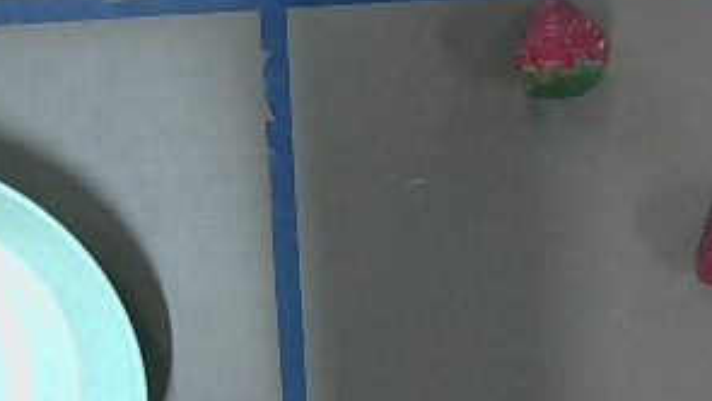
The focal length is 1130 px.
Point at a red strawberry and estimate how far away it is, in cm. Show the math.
Pixel: (565, 51)
Opposite edges: (546, 97), (581, 12)
Apparent size = √((581 - 546)² + (97 - 12)²) = 92 px
Physical size ≈ 3.2 cm
Distance from the camera = focal length × physical size / apparent size = 1130 × 3.2 / 92 = 39.3 cm
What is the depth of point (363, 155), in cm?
42.2
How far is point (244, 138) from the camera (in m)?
0.419
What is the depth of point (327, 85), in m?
0.415
